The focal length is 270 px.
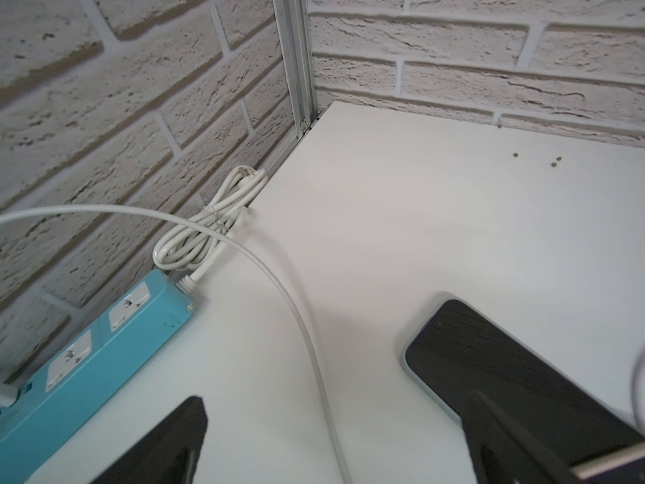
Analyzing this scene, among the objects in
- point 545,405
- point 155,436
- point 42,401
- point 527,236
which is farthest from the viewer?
point 527,236

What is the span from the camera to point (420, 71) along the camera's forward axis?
1.241ft

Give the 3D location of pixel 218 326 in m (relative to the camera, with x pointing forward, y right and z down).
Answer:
(0.240, -0.090, 0.069)

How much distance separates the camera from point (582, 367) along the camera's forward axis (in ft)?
0.596

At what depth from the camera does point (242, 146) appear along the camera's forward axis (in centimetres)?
37.6

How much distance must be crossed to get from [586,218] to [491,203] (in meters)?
0.088

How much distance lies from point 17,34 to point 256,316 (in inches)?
9.06

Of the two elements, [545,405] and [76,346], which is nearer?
[545,405]

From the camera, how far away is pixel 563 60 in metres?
0.300

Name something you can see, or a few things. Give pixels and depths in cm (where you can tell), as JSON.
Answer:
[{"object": "bundled cord", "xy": [210, 222]}, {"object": "blue power strip", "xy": [82, 364], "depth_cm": 20.2}]

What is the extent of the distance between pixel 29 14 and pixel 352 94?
0.366 metres

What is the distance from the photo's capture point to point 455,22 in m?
0.325

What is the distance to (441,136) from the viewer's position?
1.219 ft

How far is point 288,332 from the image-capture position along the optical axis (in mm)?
228

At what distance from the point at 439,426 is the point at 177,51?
367 millimetres

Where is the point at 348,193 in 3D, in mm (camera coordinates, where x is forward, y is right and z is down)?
(319, 32, -52)

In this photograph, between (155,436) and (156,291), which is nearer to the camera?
(155,436)

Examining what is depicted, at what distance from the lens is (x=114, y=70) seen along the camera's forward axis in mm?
227
